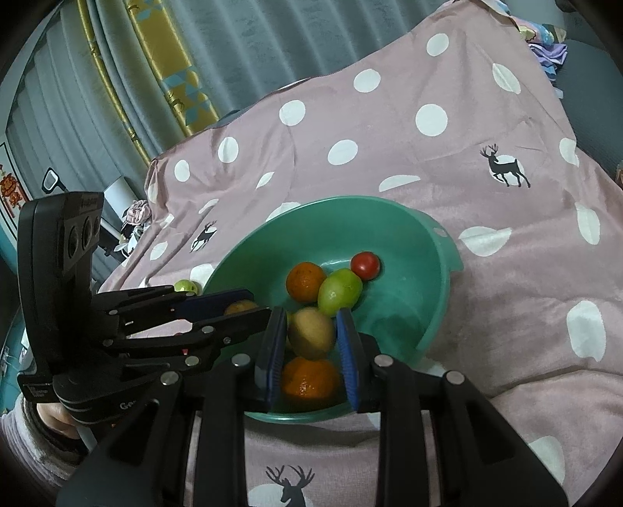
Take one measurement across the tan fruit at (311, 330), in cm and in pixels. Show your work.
Real size ≈ 2.7 cm
Opposite edges: (311, 307), (311, 360)
Size in pixels = 360 - 307 = 53 px
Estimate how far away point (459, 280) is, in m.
0.200
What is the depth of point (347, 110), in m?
0.467
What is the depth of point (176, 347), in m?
0.100
